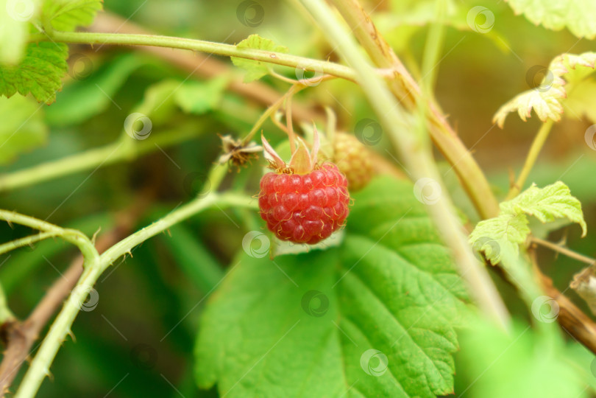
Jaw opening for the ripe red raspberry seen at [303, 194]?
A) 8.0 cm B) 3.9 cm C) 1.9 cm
C
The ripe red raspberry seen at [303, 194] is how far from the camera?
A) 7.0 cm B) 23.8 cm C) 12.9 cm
C
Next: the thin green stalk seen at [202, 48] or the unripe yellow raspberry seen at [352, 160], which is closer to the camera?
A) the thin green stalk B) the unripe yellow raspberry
A
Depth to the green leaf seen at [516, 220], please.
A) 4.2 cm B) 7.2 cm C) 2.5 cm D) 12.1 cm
D
